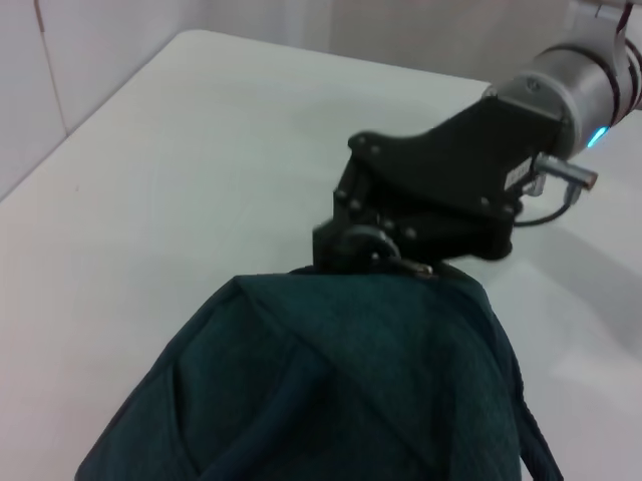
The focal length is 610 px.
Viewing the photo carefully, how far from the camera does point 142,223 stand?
49.9cm

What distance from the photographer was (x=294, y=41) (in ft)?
4.05

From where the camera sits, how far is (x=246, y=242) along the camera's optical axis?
0.49m

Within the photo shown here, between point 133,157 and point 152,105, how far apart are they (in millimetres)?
88

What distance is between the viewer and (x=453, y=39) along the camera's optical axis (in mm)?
1416

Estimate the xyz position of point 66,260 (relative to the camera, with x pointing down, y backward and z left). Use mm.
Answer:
(12, -463, 186)

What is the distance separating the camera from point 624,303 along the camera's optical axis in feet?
1.56

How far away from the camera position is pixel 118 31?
0.61 m

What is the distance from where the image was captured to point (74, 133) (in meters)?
0.57

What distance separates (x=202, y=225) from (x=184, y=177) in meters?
0.07

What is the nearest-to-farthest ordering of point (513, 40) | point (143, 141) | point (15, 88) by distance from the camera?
point (15, 88)
point (143, 141)
point (513, 40)

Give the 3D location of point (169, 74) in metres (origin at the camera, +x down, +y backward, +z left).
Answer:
(-0.183, -0.664, 0.157)

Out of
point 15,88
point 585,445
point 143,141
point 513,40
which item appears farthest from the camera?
point 513,40

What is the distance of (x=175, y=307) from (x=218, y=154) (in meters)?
0.19

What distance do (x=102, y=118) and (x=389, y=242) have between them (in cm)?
41.5

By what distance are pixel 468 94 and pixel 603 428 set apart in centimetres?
40.7

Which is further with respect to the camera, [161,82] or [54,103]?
[161,82]

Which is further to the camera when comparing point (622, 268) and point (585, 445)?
point (622, 268)

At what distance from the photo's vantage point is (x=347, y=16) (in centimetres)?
150.9

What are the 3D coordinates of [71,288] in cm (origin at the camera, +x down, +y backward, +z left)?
(3.2, -44.4, 17.5)

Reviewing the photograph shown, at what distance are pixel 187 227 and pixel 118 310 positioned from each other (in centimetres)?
9.5

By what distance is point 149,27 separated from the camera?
666mm

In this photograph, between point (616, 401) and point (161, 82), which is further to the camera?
point (161, 82)
